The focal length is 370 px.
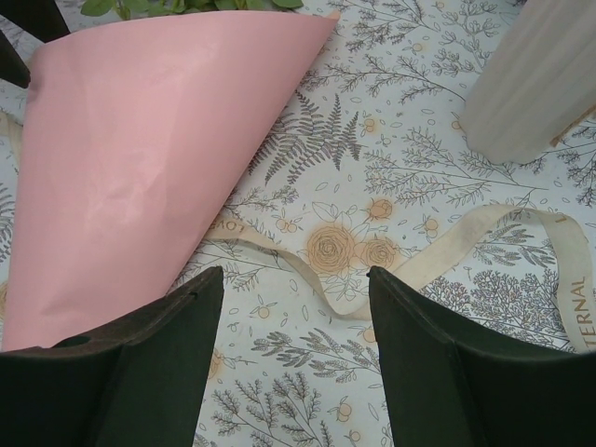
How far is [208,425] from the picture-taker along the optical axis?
289mm

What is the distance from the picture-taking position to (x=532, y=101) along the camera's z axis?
9.30 inches

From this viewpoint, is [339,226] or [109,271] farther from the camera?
[339,226]

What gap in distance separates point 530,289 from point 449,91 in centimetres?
18.9

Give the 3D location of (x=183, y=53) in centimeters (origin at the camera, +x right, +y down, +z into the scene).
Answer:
(-8.2, -12.5, 26.1)

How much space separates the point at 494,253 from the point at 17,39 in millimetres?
533

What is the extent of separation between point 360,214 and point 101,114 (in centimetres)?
21.6

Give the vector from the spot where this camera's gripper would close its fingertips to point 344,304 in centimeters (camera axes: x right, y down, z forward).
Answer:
(3.9, 4.5, 15.3)

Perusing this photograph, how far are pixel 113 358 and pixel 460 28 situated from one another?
411 millimetres

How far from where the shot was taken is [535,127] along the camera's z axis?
0.255 m

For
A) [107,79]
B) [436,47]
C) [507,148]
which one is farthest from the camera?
[436,47]

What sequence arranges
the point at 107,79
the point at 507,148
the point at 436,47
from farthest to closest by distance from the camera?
1. the point at 436,47
2. the point at 507,148
3. the point at 107,79

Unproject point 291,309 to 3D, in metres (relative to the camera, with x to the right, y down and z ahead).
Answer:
(-0.005, 0.068, 0.305)

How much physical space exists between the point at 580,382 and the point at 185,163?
0.265m

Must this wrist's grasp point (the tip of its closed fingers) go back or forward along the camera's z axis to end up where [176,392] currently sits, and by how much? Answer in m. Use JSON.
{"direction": "back", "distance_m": 0.056}

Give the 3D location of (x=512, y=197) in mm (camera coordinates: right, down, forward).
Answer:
(184, -26, 311)

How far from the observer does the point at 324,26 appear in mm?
314

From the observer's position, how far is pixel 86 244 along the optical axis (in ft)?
0.856

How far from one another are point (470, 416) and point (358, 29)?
15.02 inches

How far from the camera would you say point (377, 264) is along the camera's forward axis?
0.308 metres

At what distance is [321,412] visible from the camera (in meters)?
0.284

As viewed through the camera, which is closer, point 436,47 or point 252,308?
point 252,308

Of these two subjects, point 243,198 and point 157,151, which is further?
point 243,198

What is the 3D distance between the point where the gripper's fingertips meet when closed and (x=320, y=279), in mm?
163

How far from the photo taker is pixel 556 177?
312 mm

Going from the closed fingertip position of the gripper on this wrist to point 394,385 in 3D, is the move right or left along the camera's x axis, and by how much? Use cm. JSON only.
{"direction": "right", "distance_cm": 3.0}

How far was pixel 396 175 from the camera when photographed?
0.325 metres
